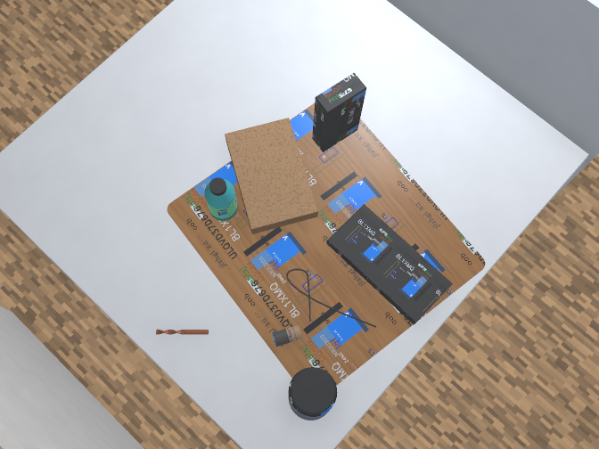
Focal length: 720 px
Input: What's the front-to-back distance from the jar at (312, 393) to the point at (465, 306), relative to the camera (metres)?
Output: About 0.87 m.
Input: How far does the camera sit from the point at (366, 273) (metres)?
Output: About 1.33 m.
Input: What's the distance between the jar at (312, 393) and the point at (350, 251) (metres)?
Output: About 0.30 m.
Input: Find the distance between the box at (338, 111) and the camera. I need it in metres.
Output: About 1.29 m.
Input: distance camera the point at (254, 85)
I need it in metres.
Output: About 1.47 m.
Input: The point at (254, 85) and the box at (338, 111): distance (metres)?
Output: About 0.26 m.
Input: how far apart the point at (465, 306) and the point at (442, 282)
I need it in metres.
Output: About 0.73 m.
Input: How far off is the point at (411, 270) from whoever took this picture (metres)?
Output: About 1.33 m.
